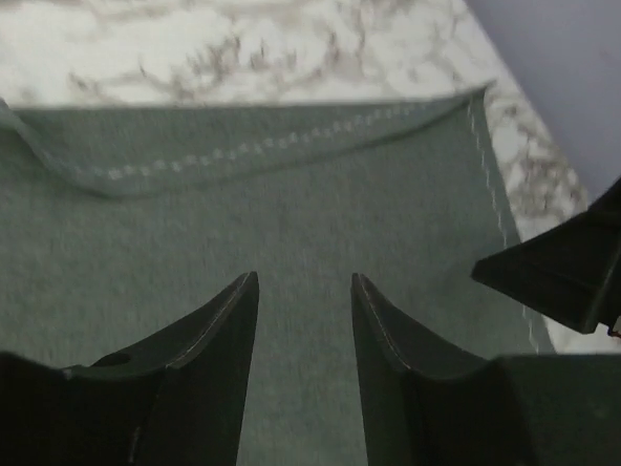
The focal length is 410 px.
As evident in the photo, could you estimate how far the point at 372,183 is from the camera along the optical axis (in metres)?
0.382

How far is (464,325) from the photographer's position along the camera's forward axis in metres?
0.365

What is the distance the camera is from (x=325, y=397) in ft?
1.017

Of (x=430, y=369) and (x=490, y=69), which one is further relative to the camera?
(x=490, y=69)

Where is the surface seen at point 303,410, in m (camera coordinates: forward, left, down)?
(0.302, 0.005, 0.131)

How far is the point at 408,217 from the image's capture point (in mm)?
383

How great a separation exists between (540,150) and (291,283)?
347mm

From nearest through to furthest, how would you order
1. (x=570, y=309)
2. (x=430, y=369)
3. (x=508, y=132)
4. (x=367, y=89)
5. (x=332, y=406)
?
(x=430, y=369)
(x=570, y=309)
(x=332, y=406)
(x=367, y=89)
(x=508, y=132)

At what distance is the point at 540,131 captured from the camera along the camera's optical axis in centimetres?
48.1

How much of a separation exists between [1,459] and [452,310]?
1.210 feet

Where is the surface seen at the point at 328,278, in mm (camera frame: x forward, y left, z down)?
(339, -15, 38)

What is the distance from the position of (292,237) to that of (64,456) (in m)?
0.298

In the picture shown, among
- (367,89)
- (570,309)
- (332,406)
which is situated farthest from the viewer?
(367,89)

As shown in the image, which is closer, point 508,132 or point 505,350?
point 505,350

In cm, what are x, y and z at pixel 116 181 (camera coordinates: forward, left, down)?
(31.2, 14.6, -3.9)

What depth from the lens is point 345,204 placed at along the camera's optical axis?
1.202ft

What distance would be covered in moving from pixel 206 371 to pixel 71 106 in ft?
1.032

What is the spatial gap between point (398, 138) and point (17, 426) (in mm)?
405

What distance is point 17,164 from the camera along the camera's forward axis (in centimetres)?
29.4

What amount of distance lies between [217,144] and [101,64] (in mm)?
113

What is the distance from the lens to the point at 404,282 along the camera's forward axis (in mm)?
360

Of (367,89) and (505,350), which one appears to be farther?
(367,89)

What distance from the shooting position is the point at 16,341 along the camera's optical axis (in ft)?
0.860
